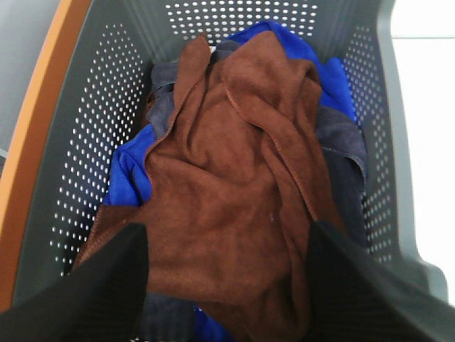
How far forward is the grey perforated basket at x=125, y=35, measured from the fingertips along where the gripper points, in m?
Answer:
0.297 m
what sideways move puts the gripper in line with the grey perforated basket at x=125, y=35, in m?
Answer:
left by 0.103 m
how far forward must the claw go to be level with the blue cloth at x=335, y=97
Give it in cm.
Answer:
25.6 cm
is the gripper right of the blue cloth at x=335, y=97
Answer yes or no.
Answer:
no
